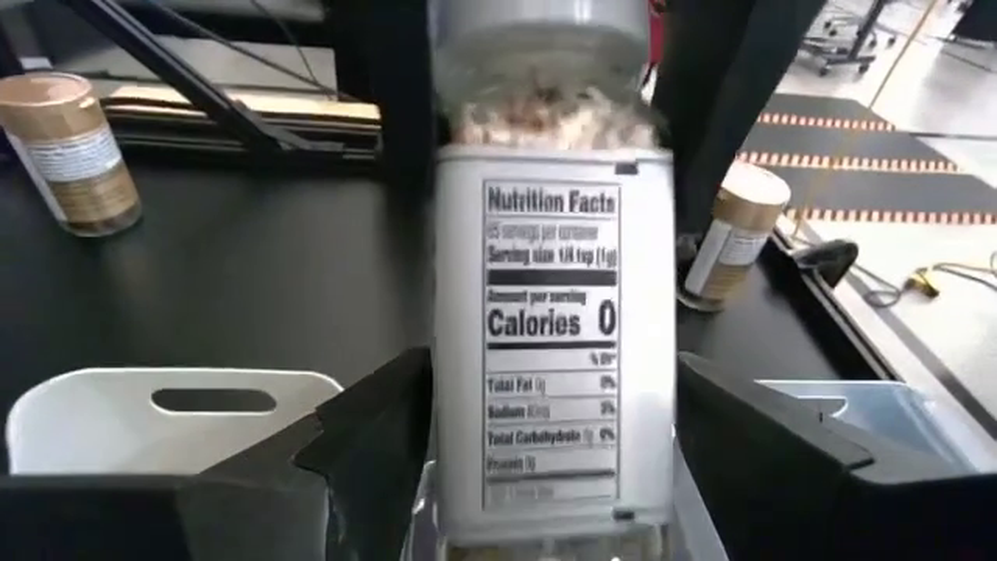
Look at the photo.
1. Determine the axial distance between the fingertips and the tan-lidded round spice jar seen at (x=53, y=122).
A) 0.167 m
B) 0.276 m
B) 0.276 m
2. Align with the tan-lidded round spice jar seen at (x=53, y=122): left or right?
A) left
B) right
A) left
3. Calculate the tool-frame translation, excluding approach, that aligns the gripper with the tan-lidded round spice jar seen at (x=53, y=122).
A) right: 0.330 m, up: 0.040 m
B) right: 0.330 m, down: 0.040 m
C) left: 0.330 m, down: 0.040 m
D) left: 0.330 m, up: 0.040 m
D) left: 0.330 m, up: 0.040 m
